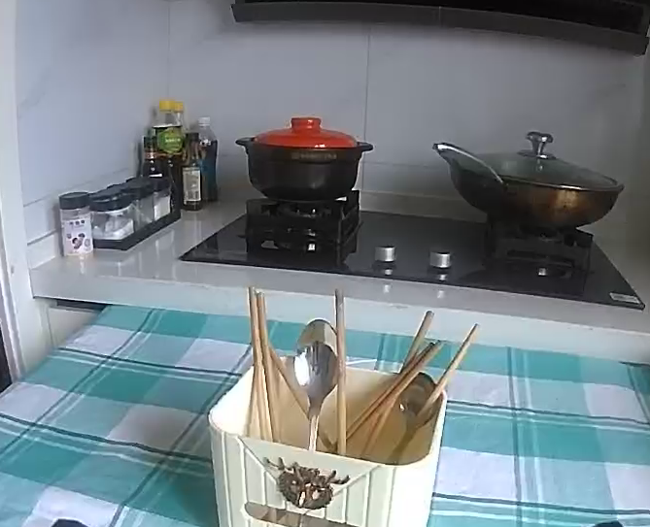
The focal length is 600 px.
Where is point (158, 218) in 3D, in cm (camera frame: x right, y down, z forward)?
(-33.6, -9.6, 118.1)

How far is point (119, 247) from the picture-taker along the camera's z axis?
1046 mm

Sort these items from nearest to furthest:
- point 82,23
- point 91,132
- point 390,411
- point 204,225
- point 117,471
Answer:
point 390,411 < point 117,471 < point 82,23 < point 91,132 < point 204,225

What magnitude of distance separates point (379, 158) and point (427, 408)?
0.969m

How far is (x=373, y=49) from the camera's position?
1.289 metres

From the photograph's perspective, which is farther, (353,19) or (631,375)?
(353,19)

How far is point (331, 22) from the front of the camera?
1.291 meters

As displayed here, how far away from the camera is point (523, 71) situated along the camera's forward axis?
123.0 centimetres

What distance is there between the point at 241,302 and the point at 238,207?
0.527 meters

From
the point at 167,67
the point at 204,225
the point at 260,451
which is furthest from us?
the point at 167,67

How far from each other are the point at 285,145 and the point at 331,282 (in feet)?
0.941

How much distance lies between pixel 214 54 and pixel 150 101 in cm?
19.0

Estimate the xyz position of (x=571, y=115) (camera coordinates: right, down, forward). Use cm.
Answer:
(54.3, -34.4, 122.9)

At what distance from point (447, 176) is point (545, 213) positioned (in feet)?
1.399

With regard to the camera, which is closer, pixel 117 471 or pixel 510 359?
pixel 117 471

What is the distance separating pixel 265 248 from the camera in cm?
103.0

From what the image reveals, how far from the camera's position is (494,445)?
1.941 feet

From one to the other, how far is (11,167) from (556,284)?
89.8 cm

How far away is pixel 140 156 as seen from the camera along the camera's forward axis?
1299mm

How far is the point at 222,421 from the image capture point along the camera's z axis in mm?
432

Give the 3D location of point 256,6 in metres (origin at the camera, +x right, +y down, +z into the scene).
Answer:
(-0.148, -0.567, 1.218)

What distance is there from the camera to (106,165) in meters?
1.161

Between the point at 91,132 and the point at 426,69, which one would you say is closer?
the point at 91,132
